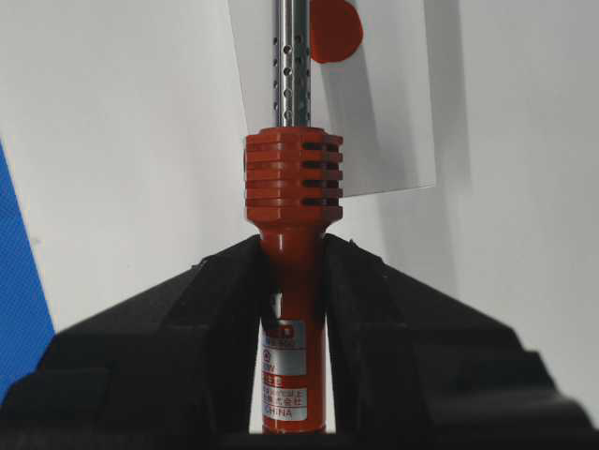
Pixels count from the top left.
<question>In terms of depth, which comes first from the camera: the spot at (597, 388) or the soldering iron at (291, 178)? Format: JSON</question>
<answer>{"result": "soldering iron at (291, 178)"}</answer>
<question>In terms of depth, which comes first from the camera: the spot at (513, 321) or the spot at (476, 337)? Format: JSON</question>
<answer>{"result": "spot at (476, 337)"}</answer>
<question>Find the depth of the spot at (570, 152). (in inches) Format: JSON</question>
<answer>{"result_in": 7.9}</answer>
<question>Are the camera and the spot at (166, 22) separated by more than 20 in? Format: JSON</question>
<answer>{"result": false}</answer>
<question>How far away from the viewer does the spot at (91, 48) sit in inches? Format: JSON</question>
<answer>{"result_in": 7.9}</answer>
